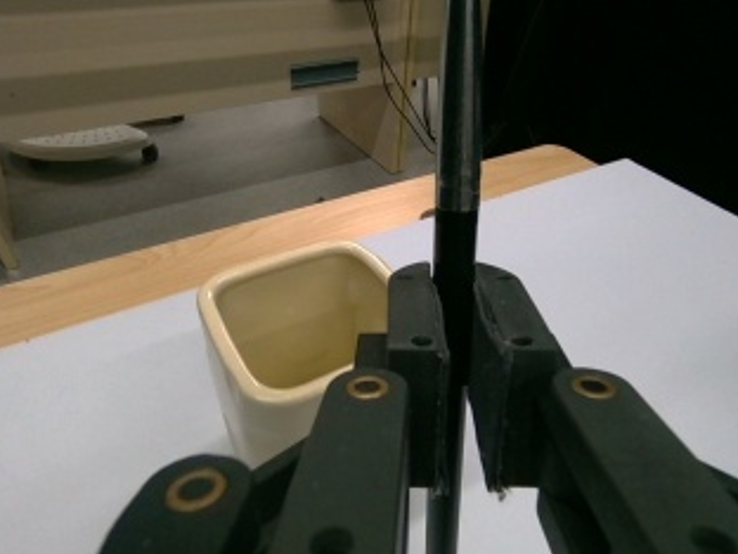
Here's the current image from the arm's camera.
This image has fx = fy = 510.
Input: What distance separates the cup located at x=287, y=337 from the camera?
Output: The depth is 25.8 cm.
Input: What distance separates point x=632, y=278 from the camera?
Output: The depth is 40.6 cm.
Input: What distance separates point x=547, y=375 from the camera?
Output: The depth is 7.6 cm.
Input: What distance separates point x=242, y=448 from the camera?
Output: The depth is 21.4 cm.
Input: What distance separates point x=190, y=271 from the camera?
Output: The depth is 42.0 cm.
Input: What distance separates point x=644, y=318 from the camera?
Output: The depth is 36.9 cm.
